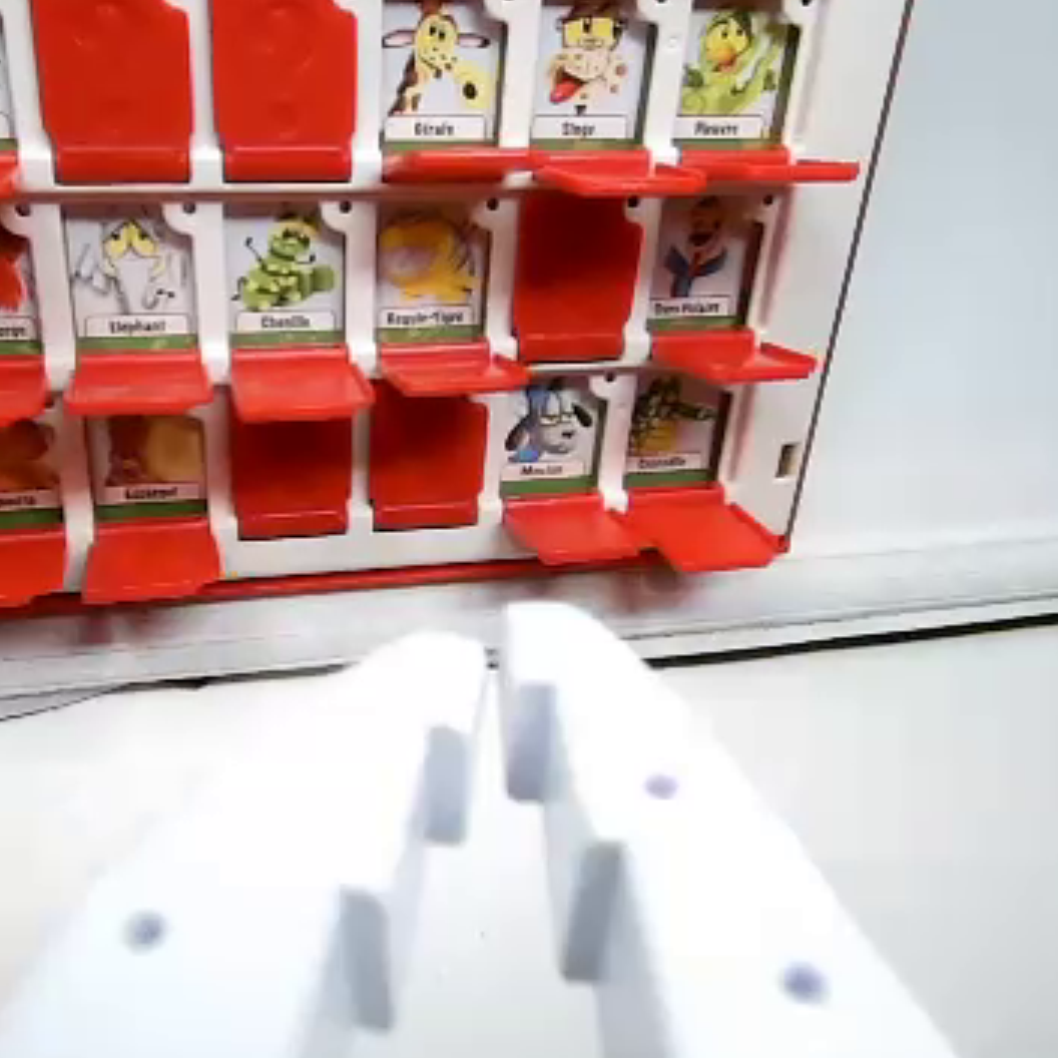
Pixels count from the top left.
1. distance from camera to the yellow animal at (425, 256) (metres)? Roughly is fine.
0.23
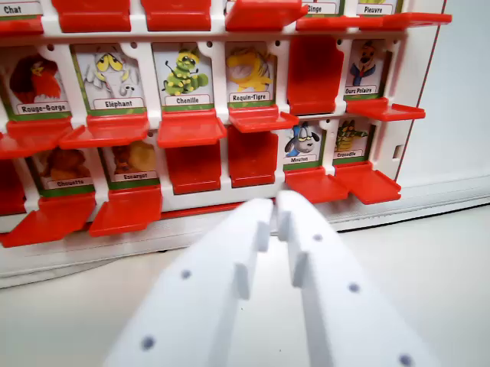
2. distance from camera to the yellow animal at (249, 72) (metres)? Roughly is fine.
0.13
